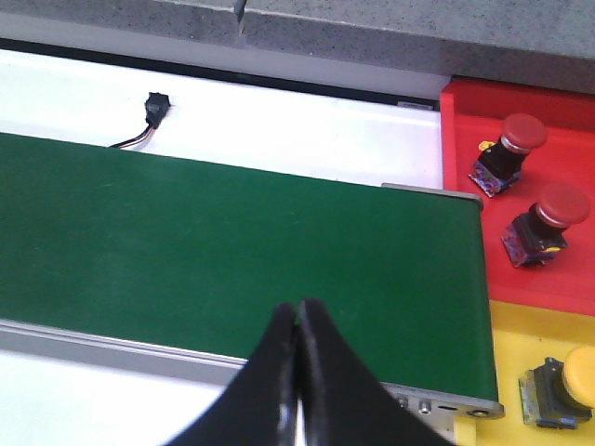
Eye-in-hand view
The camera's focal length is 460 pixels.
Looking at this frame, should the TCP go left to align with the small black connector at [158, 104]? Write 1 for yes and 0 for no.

1

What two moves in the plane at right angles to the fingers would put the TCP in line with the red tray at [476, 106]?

You'd go 7.4 inches to the right and 0.2 inches up.

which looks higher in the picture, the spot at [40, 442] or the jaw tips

The jaw tips are higher in the picture.

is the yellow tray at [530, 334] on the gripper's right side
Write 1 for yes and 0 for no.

1

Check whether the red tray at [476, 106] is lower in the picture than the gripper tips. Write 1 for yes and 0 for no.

0.

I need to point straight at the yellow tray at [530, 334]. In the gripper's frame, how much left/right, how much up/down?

Aligning the claw with the yellow tray at [530, 334] in the gripper's own frame takes 7.1 inches to the right and 5.8 inches down.

